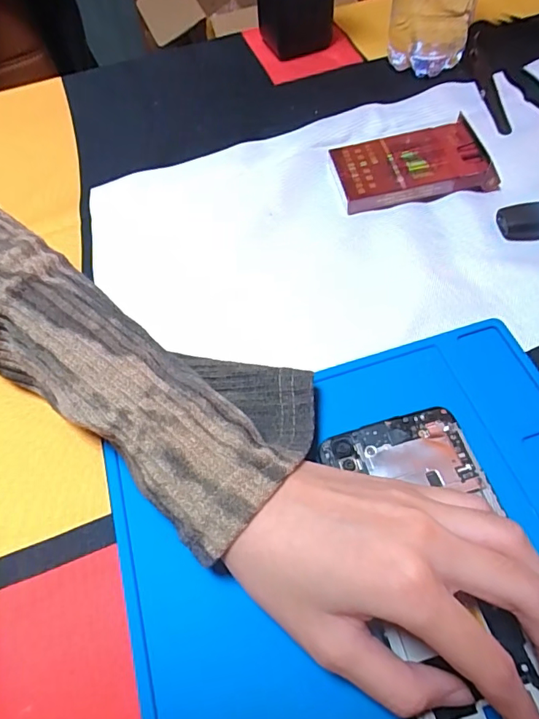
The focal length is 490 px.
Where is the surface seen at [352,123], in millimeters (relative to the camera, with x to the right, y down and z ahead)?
(64, -184, 379)

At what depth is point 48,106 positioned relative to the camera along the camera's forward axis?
0.437 metres

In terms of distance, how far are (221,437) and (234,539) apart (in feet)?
0.138

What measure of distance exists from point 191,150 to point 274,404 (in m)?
0.234

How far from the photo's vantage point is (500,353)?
26.6 cm

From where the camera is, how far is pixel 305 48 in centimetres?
44.1

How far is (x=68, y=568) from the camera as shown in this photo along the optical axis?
224 millimetres

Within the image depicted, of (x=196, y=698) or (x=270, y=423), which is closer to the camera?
(x=196, y=698)

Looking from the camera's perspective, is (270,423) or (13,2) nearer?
(270,423)

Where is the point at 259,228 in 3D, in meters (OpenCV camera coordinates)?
(-0.007, -0.090, 0.336)

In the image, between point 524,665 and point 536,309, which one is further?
point 536,309

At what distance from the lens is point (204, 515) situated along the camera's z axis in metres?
0.190

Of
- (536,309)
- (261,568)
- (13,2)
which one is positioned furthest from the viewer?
(13,2)

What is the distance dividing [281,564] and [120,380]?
103mm

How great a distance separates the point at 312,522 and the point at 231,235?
0.748 ft

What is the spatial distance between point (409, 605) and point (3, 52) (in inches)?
37.26

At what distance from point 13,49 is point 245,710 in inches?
36.40

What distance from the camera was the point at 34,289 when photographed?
239 mm

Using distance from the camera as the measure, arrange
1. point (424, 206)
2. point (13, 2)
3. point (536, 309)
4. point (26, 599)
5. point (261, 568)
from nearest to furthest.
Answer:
point (261, 568), point (26, 599), point (536, 309), point (424, 206), point (13, 2)

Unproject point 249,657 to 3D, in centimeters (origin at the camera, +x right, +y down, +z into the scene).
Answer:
(-0.8, 12.4, 20.2)

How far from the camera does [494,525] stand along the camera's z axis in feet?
0.598

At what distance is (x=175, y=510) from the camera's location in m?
0.198

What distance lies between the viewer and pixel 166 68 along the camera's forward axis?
0.457m
